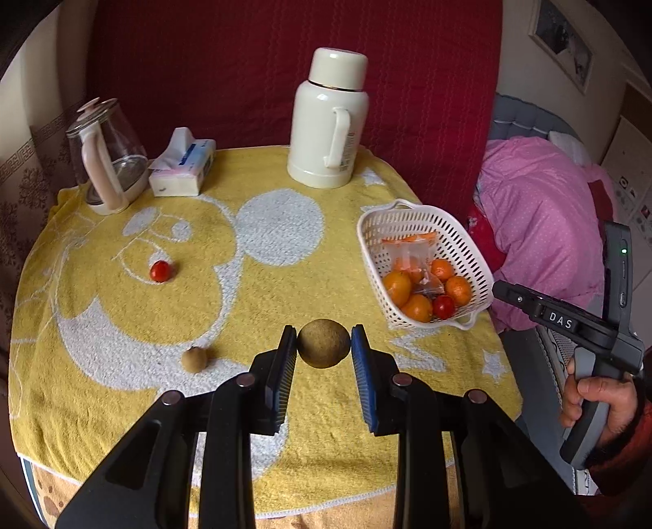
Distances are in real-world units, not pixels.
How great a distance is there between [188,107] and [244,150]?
48.1cm

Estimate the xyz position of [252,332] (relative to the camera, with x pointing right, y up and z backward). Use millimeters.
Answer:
(-78, -71, -262)

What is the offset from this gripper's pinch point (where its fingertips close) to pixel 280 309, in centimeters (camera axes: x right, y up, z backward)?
(-4.9, -1.4, -15.3)

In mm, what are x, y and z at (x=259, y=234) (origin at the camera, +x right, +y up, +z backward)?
(-88, 46, -338)

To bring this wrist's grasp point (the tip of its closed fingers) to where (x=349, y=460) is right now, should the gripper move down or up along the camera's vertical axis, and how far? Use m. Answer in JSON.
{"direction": "down", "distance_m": 0.154}

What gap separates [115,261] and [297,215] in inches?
11.49

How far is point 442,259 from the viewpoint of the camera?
343 mm

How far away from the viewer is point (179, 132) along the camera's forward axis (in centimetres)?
36.6

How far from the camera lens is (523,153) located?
3.127 feet

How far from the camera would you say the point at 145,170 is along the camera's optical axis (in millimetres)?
351

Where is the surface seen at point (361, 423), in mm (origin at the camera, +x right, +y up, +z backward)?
(39, -159, -218)

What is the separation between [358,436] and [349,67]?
466mm

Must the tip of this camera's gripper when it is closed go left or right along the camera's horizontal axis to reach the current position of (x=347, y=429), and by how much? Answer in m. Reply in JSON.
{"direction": "right", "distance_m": 0.025}

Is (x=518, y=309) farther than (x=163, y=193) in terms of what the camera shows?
Yes

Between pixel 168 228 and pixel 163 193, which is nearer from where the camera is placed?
pixel 168 228

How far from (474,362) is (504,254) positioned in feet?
3.099

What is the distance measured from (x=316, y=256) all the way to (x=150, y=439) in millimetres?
301

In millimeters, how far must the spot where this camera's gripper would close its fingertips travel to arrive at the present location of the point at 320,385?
138

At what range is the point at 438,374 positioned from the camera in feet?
0.850

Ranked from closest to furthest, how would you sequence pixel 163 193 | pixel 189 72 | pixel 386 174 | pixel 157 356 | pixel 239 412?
pixel 239 412 < pixel 157 356 < pixel 163 193 < pixel 386 174 < pixel 189 72

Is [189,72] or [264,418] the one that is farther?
[189,72]

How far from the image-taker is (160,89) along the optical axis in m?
0.568

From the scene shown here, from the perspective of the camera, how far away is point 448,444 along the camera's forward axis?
173 mm

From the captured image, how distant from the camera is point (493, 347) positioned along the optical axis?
0.967 ft

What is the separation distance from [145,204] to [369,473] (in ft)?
1.648

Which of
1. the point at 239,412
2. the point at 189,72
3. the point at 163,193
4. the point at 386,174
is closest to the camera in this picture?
the point at 239,412

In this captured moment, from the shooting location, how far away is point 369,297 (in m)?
0.312
